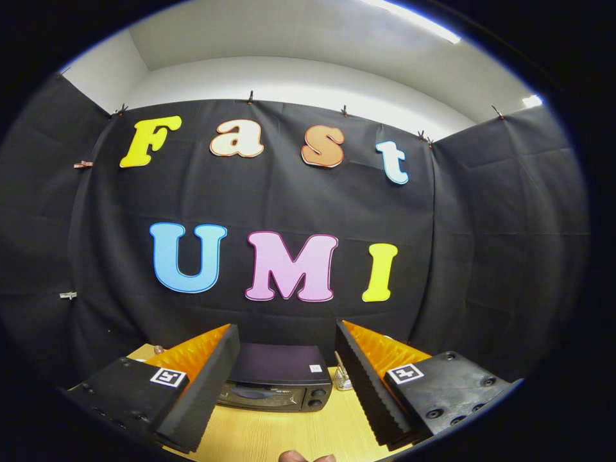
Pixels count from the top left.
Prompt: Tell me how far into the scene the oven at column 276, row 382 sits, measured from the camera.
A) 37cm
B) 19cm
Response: A)

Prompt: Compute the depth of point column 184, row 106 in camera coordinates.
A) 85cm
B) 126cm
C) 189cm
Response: A)

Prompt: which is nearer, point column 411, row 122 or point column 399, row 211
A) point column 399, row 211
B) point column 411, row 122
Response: A)

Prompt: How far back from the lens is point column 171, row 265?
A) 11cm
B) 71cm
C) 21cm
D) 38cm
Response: B)

